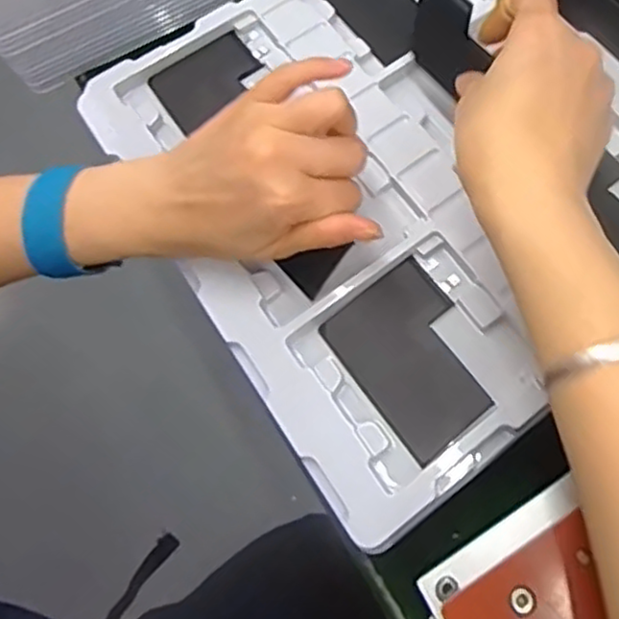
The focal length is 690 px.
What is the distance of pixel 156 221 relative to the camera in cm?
35.3

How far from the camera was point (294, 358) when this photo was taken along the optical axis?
36.7 cm

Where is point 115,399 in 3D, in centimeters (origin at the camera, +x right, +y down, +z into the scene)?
(-23.4, 10.4, 95.5)

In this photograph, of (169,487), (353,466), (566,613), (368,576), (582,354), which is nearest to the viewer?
(582,354)

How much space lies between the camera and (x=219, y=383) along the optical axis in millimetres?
976

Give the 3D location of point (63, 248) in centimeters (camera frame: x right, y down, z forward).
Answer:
(-11.7, -3.3, 36.2)

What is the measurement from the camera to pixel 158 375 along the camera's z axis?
96.2 cm

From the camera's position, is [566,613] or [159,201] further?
[159,201]

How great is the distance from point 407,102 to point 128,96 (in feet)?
0.58

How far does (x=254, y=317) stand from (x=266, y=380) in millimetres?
34

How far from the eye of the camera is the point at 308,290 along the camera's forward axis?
37.4 centimetres

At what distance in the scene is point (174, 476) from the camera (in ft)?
3.19

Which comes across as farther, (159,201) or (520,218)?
(159,201)

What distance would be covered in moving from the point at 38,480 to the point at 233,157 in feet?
2.33

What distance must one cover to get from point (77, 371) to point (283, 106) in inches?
26.67

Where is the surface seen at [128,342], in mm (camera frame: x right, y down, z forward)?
(-222, 33, 948)

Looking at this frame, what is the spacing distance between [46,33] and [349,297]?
287 millimetres

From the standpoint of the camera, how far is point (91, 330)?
934mm

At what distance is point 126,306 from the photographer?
3.073ft

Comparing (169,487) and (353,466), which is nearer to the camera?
(353,466)

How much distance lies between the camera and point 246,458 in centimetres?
97.9

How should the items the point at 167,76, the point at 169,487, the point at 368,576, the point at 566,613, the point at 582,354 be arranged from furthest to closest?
the point at 169,487 → the point at 167,76 → the point at 368,576 → the point at 566,613 → the point at 582,354
